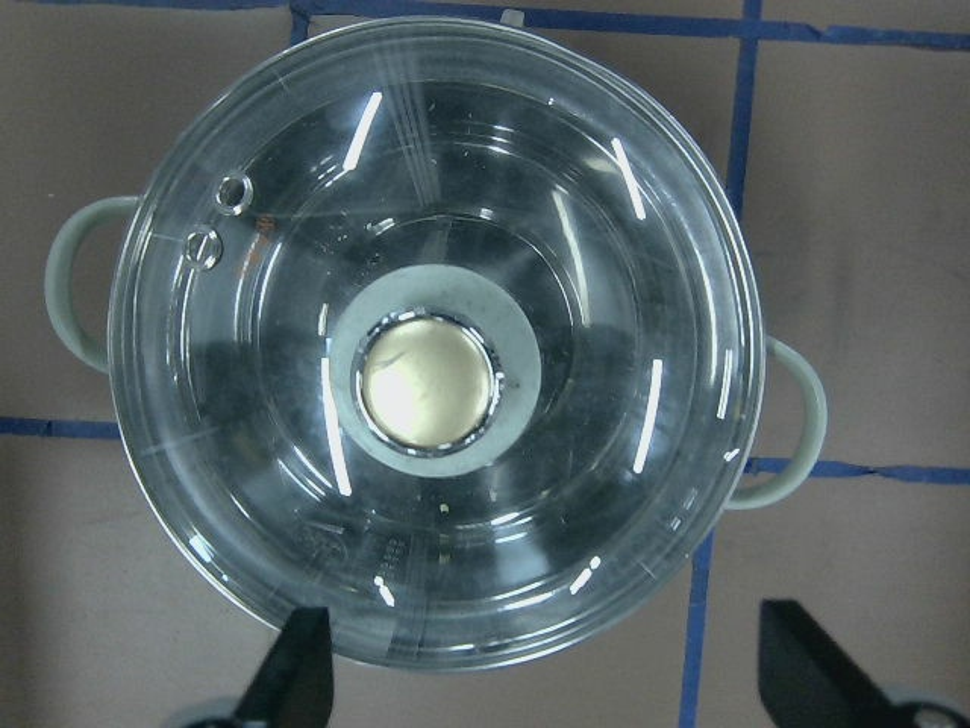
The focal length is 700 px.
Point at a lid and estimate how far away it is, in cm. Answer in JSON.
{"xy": [435, 348], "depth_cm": 20.0}
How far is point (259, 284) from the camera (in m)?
0.297
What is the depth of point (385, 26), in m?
0.241
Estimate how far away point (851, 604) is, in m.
0.403
